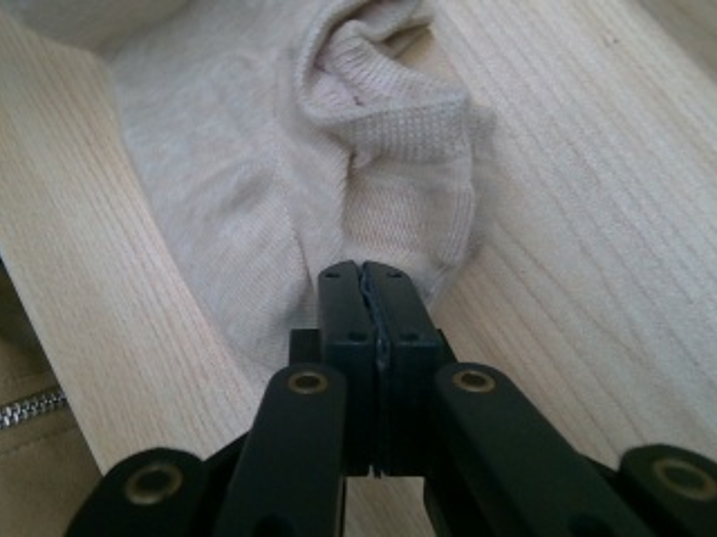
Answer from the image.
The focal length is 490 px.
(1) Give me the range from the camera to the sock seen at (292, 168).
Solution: 107 millimeters
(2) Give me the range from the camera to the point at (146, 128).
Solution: 130 millimeters
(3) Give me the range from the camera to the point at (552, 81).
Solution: 118 millimeters
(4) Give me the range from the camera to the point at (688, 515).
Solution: 49 millimeters
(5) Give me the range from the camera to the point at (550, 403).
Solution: 108 millimeters
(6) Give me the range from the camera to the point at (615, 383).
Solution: 107 millimeters
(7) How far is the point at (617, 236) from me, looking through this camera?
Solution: 111 millimeters
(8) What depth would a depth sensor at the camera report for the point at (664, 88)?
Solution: 115 millimeters
